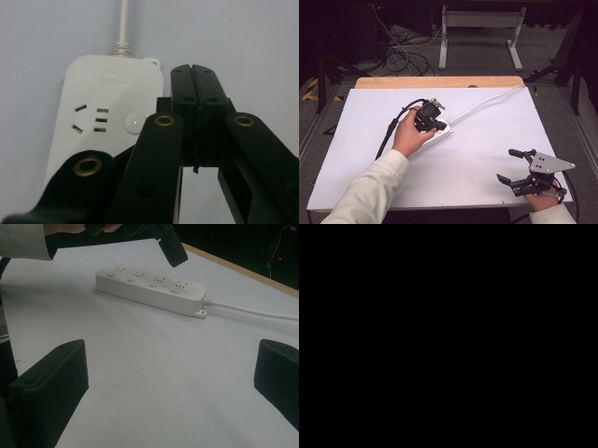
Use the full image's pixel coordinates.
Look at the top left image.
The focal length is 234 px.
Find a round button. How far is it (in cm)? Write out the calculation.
Pixel: (132, 122)
Edges: (128, 132), (139, 112)
Span in pixels = sqrt((139 - 128)**2 + (132 - 112)**2) = 23 px
Real span ~ 1.5 cm
Distance from the camera = focal length * real span / span in pixels = 234 * 1.5 / 23 = 15.3 cm
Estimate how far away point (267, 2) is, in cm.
23.7
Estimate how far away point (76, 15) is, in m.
0.209
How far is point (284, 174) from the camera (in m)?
0.056
